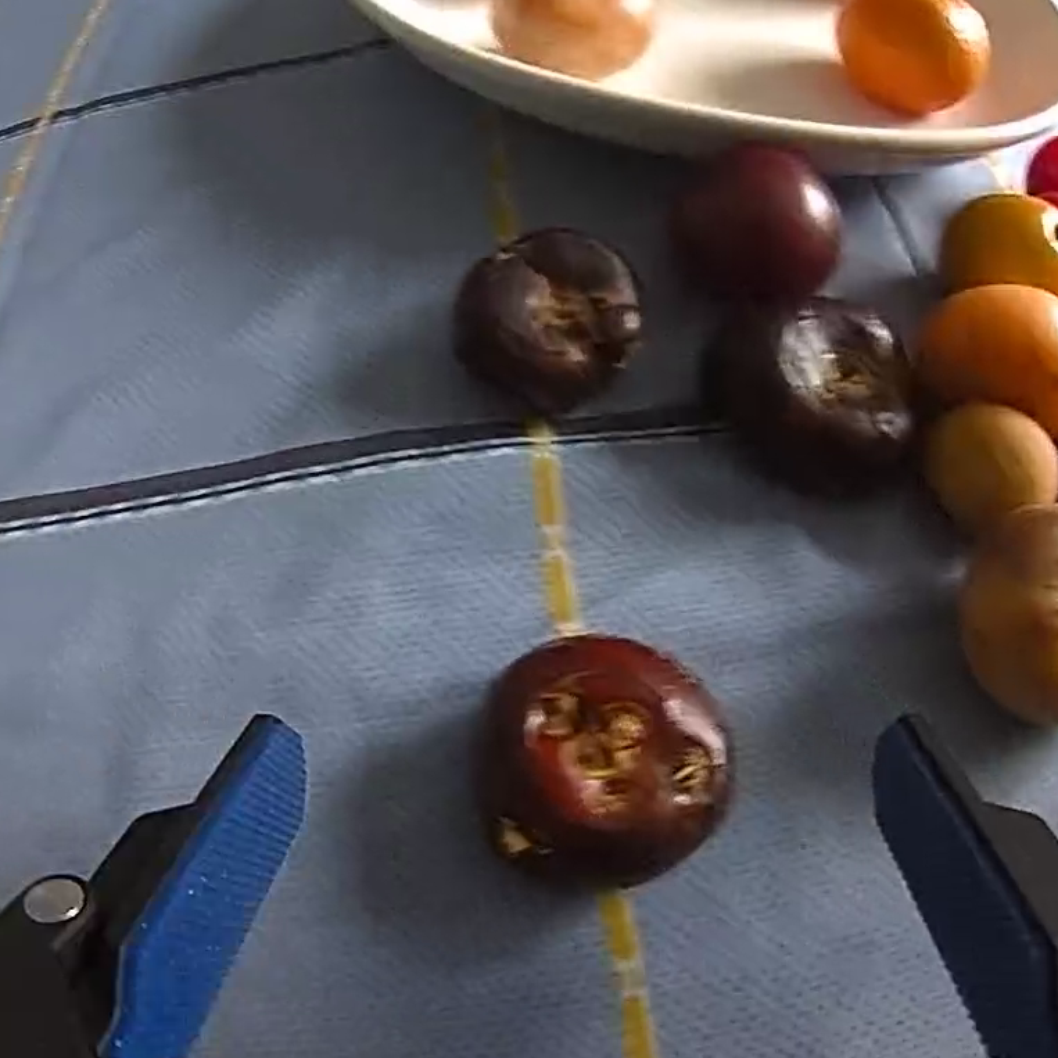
Operator: How broad is the dark wrinkled fruit at x=602, y=741?
Robot: 0.038m
Operator: between the small orange at x=911, y=39 and the dark wrinkled fruit at x=602, y=741 which is further from camera
Robot: the small orange
